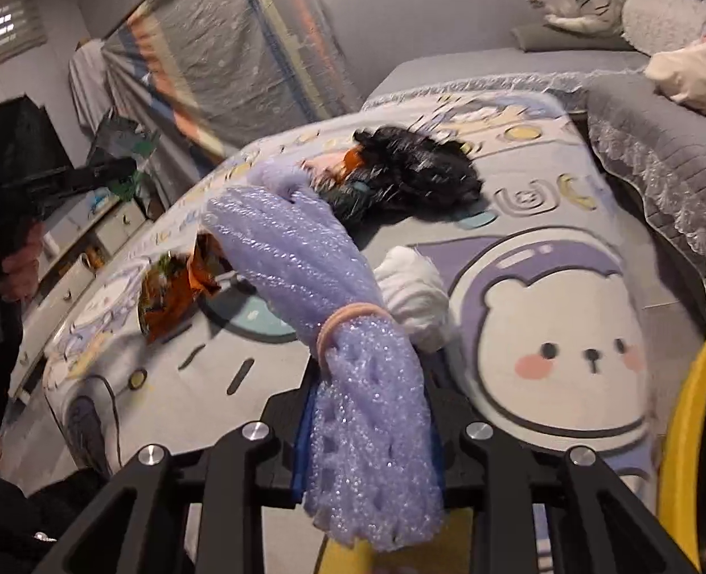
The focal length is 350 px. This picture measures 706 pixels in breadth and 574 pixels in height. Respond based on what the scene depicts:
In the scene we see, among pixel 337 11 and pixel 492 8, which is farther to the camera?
pixel 337 11

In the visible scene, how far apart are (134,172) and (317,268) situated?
0.26 meters

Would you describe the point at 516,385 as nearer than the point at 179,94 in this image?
Yes

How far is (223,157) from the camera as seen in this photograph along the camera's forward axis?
2.06 metres

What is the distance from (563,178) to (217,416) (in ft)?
1.10

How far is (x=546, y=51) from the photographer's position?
133.0 cm

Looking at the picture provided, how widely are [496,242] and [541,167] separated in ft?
0.42

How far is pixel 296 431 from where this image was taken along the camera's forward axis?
81 mm

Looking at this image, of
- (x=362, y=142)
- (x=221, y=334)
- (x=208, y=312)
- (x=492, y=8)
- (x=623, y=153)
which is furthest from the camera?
(x=492, y=8)

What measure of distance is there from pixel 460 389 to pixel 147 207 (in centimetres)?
306.7

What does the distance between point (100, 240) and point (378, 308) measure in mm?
2873

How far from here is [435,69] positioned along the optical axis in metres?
1.44

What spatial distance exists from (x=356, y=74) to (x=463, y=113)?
1941mm

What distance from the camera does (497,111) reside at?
42.0 cm

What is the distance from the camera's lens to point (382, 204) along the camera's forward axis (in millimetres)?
287

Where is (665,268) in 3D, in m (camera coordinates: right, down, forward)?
(0.897, -0.043, 0.704)

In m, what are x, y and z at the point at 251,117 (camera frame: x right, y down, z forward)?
(-0.612, -0.993, 1.839)

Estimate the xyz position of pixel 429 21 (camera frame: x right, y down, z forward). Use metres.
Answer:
(0.451, -1.618, 1.652)

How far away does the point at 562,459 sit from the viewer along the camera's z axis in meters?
0.06

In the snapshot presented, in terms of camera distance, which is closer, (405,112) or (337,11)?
(405,112)

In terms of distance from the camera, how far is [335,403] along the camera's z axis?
0.09 m

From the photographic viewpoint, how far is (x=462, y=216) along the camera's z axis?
26.2 centimetres

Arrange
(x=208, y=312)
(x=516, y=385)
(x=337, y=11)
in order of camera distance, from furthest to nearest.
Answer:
(x=337, y=11) > (x=208, y=312) > (x=516, y=385)
